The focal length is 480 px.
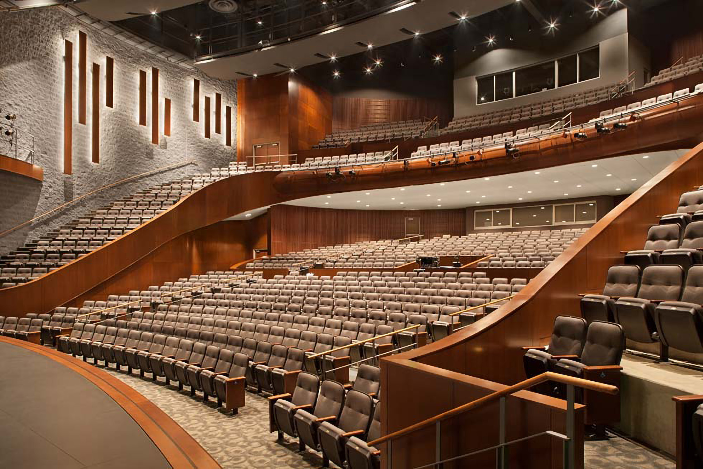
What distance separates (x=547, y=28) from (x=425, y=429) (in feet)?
49.4

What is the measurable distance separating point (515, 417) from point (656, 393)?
3.39 ft

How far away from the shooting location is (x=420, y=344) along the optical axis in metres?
4.62

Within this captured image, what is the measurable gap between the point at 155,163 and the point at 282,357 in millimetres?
10239

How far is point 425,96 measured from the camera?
17.2 m

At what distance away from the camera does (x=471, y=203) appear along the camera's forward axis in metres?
14.2

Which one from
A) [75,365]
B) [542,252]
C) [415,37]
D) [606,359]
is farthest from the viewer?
[415,37]

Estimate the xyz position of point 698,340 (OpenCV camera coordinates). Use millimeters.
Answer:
(1787, 542, 2473)

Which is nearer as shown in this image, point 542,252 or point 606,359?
point 606,359

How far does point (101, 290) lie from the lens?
9.35m

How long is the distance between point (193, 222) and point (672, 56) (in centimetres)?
1333

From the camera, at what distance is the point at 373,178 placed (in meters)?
12.0

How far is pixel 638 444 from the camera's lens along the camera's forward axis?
7.73 ft

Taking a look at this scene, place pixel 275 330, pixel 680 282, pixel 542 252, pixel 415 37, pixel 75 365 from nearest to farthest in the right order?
pixel 680 282 < pixel 75 365 < pixel 275 330 < pixel 542 252 < pixel 415 37

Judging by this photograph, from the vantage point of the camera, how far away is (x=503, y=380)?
304cm

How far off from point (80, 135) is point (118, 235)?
310 centimetres

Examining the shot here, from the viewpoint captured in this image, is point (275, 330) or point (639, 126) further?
point (639, 126)

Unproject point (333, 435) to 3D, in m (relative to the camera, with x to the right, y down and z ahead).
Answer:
(-0.11, 1.24, 2.97)

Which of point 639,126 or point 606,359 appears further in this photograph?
point 639,126

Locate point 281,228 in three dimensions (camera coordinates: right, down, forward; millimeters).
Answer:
(-1998, -171, 13773)

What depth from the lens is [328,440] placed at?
3.03 meters

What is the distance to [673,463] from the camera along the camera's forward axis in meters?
2.12

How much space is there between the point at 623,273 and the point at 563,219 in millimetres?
10219
